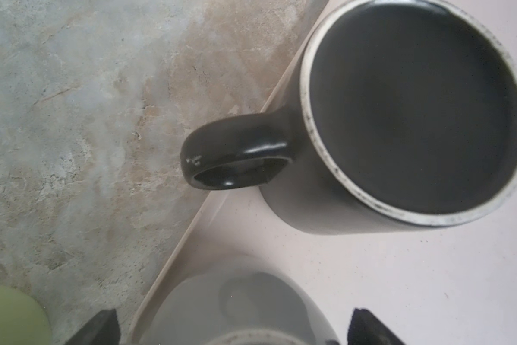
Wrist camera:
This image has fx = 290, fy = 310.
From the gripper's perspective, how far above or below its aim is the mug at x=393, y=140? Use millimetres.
To line the gripper up with the mug at x=393, y=140 in its own frame, it must move 51 millimeters up.

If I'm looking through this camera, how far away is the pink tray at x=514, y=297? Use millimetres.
From the lens, the pink tray at x=514, y=297 is about 175 millimeters away.

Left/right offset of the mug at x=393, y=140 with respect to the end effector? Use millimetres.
Relative to the jaws, the side-to-side position of the mug at x=393, y=140 is 53 millimeters right.

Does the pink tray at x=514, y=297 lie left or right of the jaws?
With the gripper as reference, the pink tray at x=514, y=297 sits to the right.

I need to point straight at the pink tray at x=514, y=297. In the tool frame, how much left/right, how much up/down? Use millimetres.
The alignment correction needed for the pink tray at x=514, y=297 in the gripper frame is 172 millimeters right and 61 millimeters down.

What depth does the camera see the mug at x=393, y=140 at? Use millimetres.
The camera sees the mug at x=393, y=140 at a depth of 93 millimeters.

